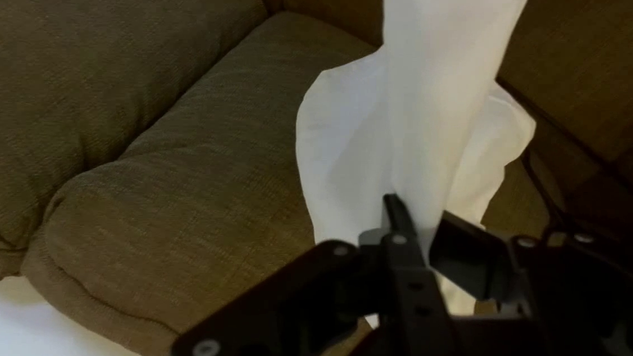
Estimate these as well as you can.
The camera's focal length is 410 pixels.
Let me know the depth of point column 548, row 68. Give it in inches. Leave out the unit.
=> 19.8
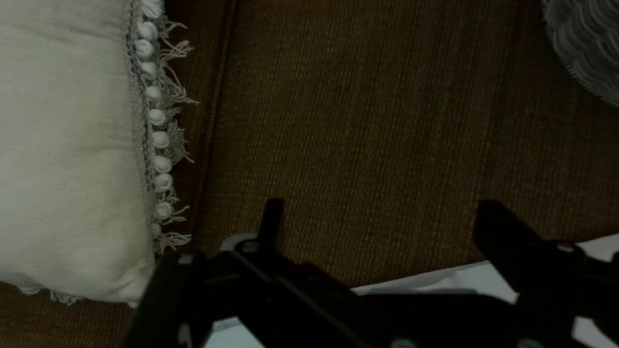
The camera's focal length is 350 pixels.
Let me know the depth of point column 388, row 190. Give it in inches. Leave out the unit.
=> 11.4
